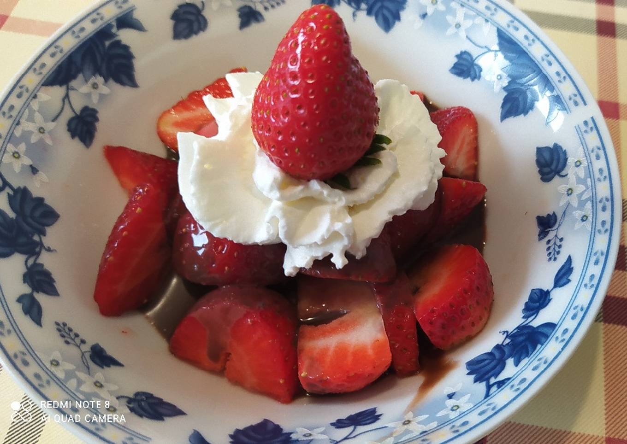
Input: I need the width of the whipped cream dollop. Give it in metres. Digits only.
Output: 0.076
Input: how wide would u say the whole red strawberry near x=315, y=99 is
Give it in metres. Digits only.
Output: 0.032
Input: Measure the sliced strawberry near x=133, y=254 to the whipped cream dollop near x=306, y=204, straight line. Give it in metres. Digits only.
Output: 0.059
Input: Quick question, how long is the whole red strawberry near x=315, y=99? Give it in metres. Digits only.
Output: 0.046
